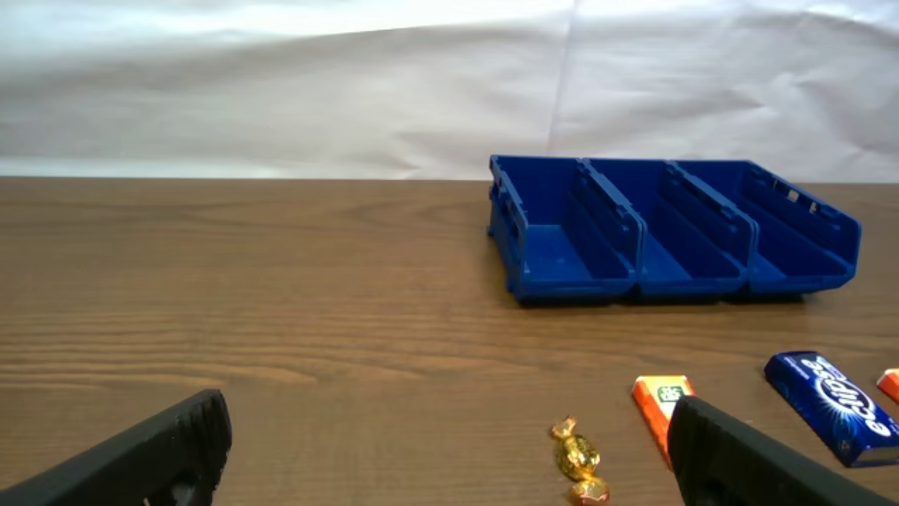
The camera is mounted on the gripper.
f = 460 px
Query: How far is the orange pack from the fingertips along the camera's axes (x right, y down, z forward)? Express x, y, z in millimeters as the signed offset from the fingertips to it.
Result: (143, 65, 198)
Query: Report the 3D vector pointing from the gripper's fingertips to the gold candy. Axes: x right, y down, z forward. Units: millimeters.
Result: (80, 88, 172)
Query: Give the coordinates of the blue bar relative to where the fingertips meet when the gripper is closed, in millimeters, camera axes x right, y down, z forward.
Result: (248, 59, 191)
